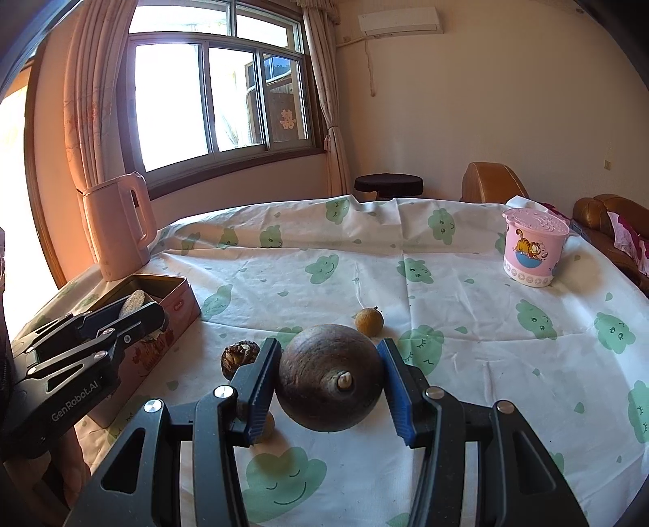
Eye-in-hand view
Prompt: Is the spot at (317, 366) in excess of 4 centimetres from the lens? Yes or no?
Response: Yes

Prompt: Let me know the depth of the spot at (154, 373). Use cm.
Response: 19.3 centimetres

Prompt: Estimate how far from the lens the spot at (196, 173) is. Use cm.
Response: 118.9 centimetres

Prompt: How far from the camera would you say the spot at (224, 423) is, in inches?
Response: 2.5 inches

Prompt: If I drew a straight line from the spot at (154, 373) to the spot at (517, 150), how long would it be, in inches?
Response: 104.5 inches

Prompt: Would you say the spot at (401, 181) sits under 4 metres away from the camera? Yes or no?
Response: Yes

